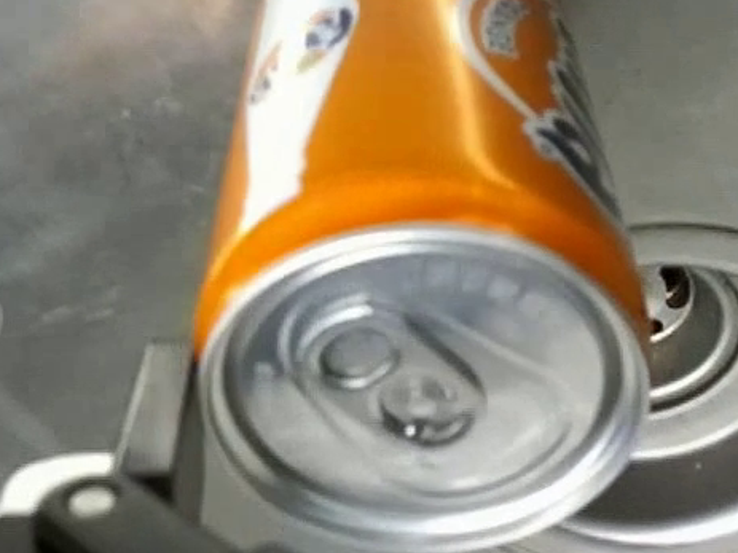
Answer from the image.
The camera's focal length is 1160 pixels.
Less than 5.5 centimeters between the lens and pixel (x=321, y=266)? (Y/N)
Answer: N
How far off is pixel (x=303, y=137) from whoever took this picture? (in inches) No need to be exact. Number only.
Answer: 6
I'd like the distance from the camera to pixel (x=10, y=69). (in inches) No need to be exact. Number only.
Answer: 9
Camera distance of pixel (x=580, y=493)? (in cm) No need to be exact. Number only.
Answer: 15
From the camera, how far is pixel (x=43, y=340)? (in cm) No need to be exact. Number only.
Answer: 27
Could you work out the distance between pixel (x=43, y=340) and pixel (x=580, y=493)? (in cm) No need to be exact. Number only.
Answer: 16
